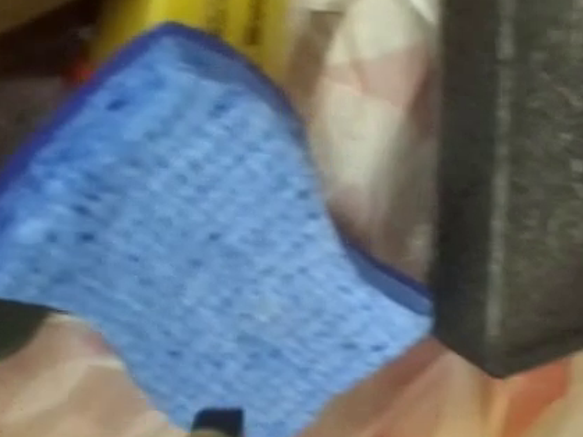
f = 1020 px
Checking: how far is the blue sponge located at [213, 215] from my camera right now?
approximately 217 millimeters
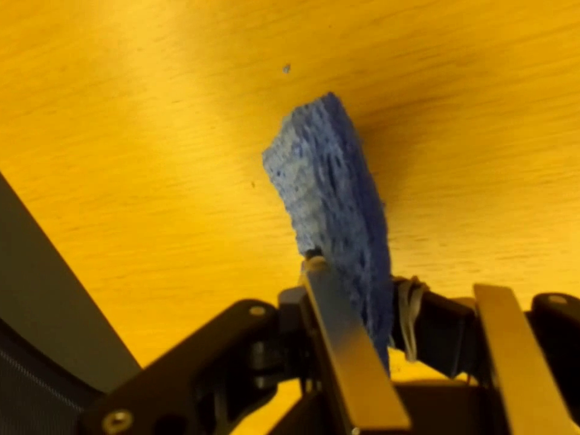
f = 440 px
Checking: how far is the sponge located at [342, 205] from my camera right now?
approximately 143 millimeters
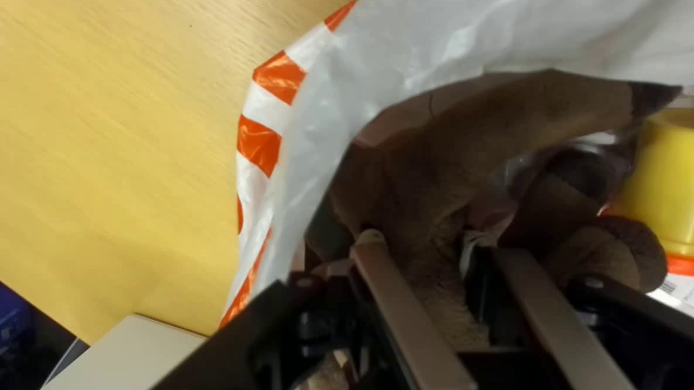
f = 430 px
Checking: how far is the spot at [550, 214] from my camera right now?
approximately 154 millimeters
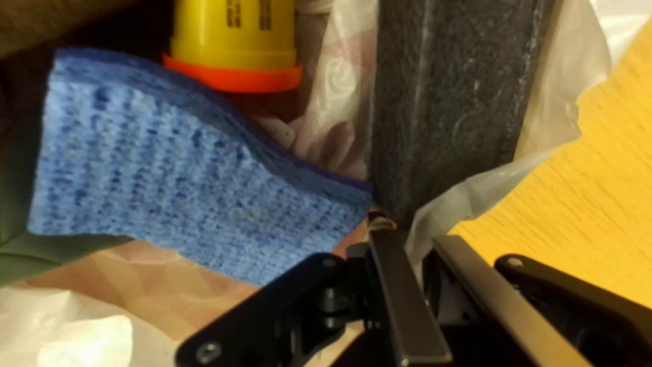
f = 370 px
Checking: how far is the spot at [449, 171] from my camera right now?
approximately 135 millimeters
